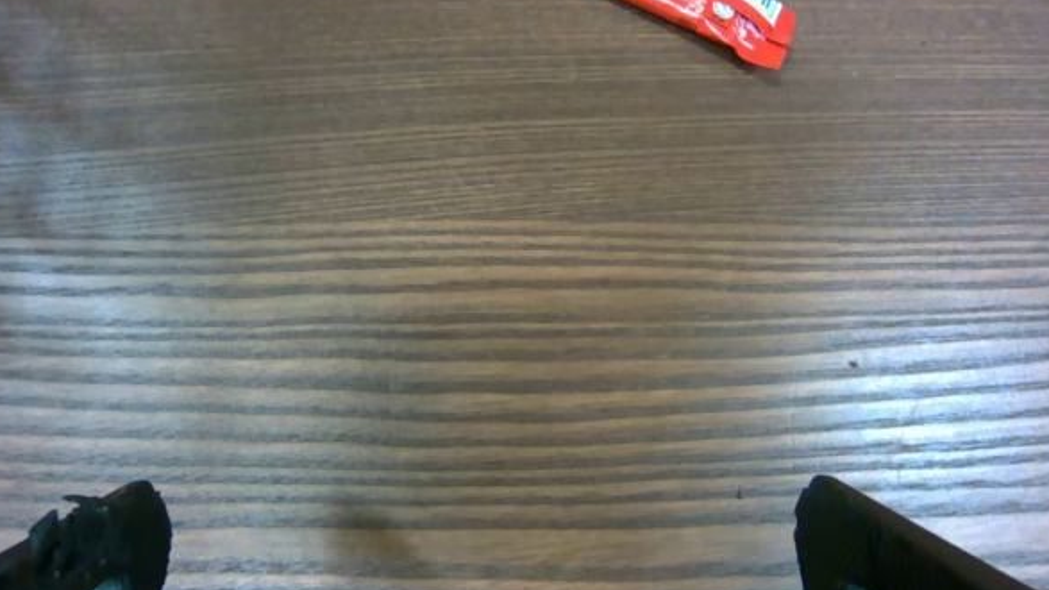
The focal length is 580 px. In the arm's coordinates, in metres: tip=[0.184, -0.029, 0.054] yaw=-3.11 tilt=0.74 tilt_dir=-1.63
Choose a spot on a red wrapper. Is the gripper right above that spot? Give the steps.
Red wrapper: pixel (728, 11)
Going straight down, the gripper lands at: (471, 496)
Gap right in the picture ~ 0.087 m
Gap up in the picture ~ 0.164 m
Picture right, in the arm's axes = (cos(yaw), sin(yaw)) = (cos(-3.11), sin(-3.11)) = (-1.000, -0.032)
Picture up, in the arm's axes = (-sin(yaw), cos(yaw)) = (0.032, -1.000)
Move = gap right * picture right + gap up * picture up = 0.087 * (-1.000, -0.032) + 0.164 * (0.032, -1.000) = (-0.082, -0.167) m
New position = tip + move = (0.184, -0.029) + (-0.082, -0.167) = (0.102, -0.196) m
Distance to move = sqrt((-0.082)**2 + (-0.167)**2) = 0.186 m
Lined up (within 0.02 m)? 0.186 >= 0.02, so no
